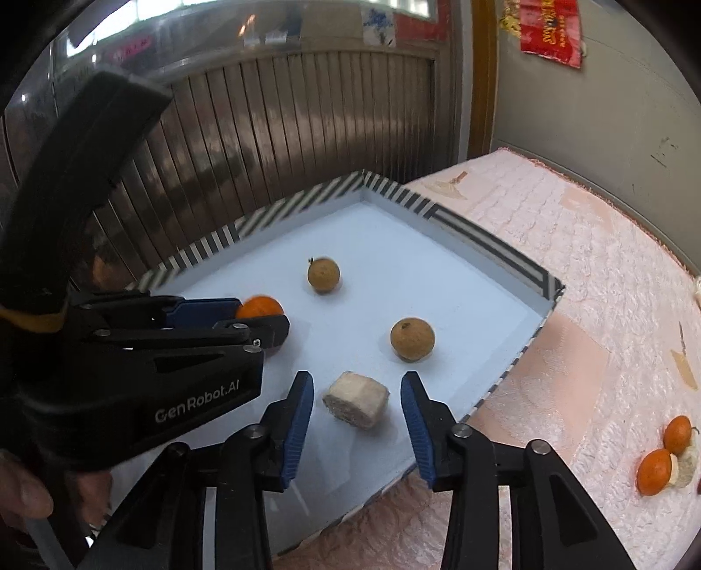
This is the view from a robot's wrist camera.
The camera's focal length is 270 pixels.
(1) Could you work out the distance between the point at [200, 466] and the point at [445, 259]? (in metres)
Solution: 0.215 metres.
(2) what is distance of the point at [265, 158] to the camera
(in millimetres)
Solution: 311 millimetres.
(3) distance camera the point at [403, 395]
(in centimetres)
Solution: 11.6 centimetres.
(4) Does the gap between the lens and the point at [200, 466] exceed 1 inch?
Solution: Yes.
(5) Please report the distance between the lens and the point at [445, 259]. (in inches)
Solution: 8.4 inches.
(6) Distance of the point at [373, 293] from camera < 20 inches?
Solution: Yes.
